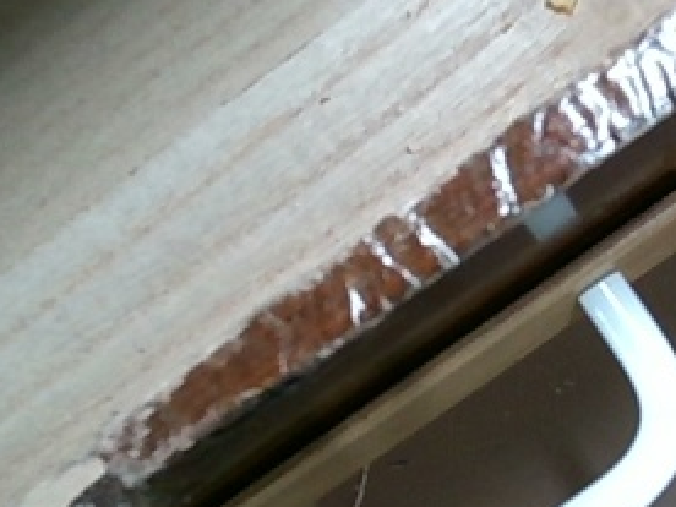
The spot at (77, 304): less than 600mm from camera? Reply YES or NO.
YES
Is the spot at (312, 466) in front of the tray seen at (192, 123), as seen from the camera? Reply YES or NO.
YES
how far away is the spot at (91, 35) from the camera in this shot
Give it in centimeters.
25.0cm
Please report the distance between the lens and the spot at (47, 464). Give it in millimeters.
229mm
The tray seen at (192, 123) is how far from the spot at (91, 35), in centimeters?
3.6cm
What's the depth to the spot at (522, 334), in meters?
0.146m
